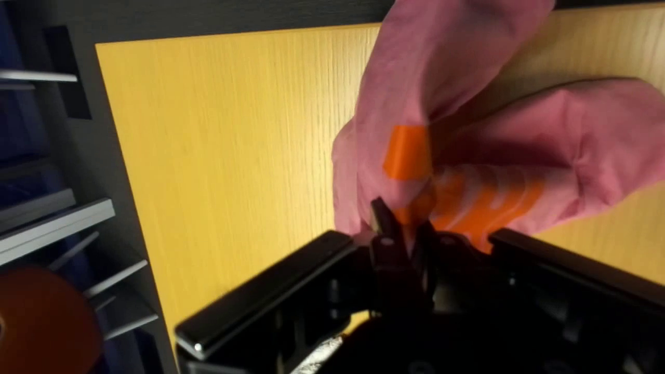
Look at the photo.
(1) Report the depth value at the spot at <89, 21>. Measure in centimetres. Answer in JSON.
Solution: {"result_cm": 153.6}
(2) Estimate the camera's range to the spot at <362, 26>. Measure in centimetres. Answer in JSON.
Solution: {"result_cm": 29.8}
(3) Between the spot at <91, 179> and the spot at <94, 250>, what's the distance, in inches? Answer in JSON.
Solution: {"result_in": 20.6}
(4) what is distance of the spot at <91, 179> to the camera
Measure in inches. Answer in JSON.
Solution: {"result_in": 79.1}
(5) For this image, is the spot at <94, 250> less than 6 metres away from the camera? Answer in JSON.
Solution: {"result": true}
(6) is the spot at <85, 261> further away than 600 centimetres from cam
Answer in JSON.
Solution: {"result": false}
